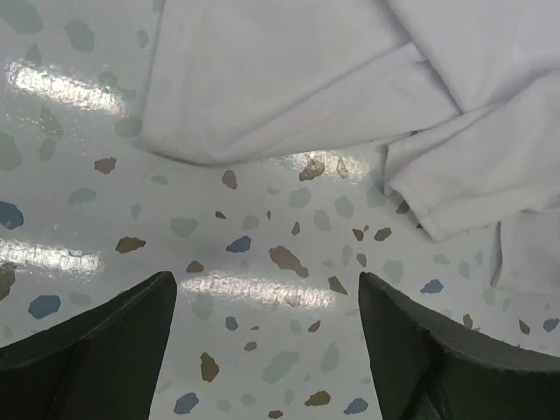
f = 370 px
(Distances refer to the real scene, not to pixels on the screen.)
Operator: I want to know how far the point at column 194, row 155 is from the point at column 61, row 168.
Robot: about 6.8 cm
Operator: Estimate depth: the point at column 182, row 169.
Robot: about 20.9 cm
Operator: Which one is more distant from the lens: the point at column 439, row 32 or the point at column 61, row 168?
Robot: the point at column 439, row 32
